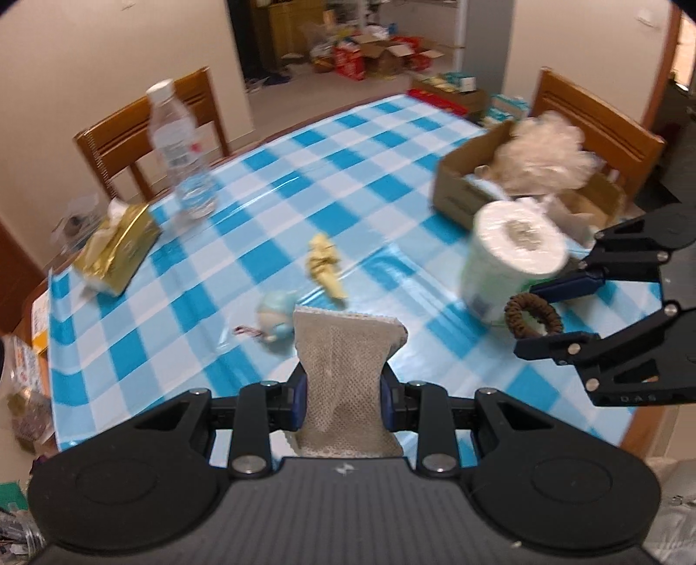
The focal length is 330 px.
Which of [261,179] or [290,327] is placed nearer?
[290,327]

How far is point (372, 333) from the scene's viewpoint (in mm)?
152

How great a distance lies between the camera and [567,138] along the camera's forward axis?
36.4 centimetres

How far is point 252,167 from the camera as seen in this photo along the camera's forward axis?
1.798 ft

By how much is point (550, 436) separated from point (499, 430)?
14 millimetres

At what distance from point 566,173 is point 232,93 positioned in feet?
6.857

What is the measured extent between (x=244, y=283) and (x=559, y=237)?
0.377 meters

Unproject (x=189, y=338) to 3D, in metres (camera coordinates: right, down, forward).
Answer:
(-0.186, 0.056, 0.357)

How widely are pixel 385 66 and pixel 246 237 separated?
3.224 meters

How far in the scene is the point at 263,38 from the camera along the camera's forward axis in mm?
2874

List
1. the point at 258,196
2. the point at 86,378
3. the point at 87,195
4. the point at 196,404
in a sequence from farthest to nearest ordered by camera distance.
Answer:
the point at 87,195 > the point at 258,196 > the point at 86,378 > the point at 196,404

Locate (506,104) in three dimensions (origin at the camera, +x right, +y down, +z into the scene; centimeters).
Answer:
(89.7, -104.5, 140.8)

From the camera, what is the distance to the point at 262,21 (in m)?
2.664

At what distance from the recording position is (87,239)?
4.894 ft

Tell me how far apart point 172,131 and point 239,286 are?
234mm

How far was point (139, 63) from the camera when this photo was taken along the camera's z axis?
1191mm

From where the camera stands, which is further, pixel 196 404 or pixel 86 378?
pixel 86 378

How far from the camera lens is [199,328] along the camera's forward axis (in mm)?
364

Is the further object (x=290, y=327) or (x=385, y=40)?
(x=385, y=40)

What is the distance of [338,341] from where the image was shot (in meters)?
0.151

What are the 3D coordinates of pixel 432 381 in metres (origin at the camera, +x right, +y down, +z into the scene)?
(0.090, 0.091, 0.316)

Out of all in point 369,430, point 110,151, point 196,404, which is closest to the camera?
point 196,404

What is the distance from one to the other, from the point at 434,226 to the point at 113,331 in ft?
1.562
